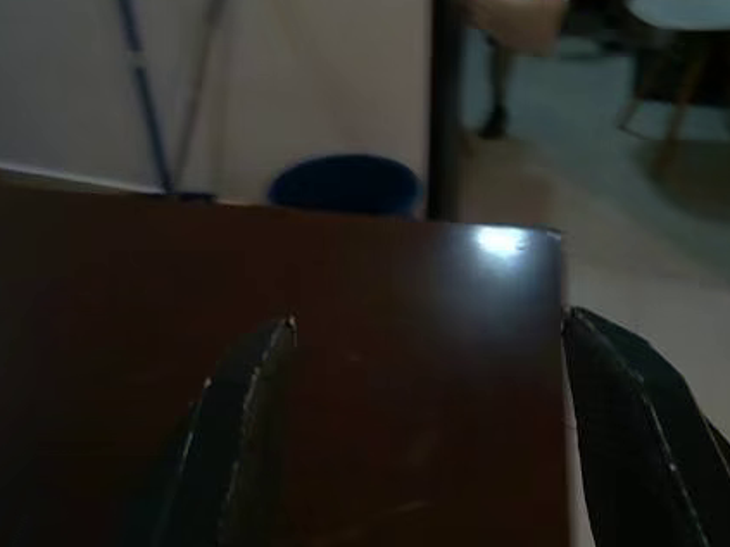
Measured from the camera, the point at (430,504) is 287 mm away.
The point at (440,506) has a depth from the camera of 287 mm.
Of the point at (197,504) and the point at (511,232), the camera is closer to the point at (197,504).
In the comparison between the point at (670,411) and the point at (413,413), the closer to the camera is the point at (670,411).
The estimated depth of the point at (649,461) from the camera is 78 mm.
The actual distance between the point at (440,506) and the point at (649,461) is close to 221 mm.
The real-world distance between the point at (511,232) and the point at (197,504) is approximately 356 mm.
